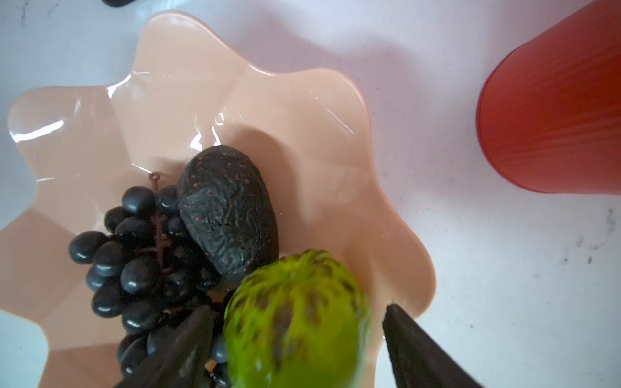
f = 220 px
Prompt: Give the 3D coordinates of the red cup relative to the camera origin, in meters, with the axis convention x right, y down, z forward.
Response: (0.130, -0.038, 0.113)

Prompt: Estimate the offset from the camera to the dark avocado in meters, expressed along x right, y down, z forward.
Response: (-0.039, 0.006, 0.116)

